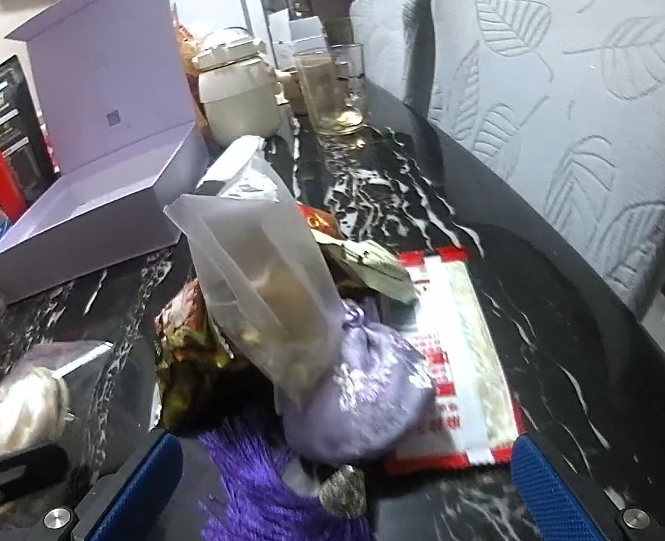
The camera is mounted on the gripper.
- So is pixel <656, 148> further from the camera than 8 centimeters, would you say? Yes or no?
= Yes
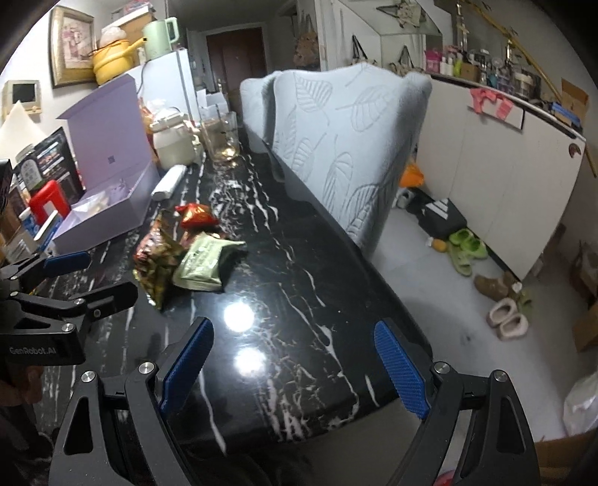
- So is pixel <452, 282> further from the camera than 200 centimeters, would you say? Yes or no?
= No
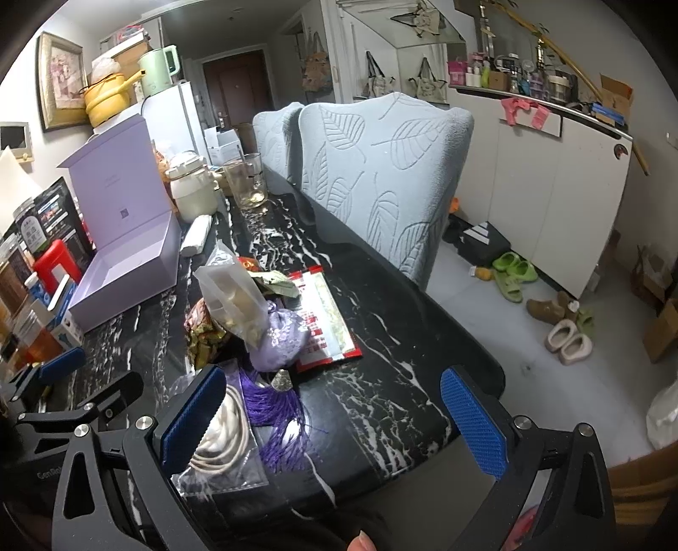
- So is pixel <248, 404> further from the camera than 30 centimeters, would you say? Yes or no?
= No
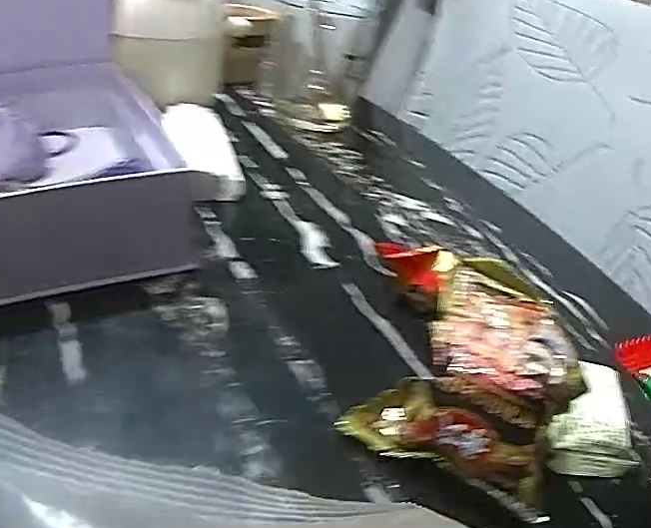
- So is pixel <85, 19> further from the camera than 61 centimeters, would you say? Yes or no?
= No
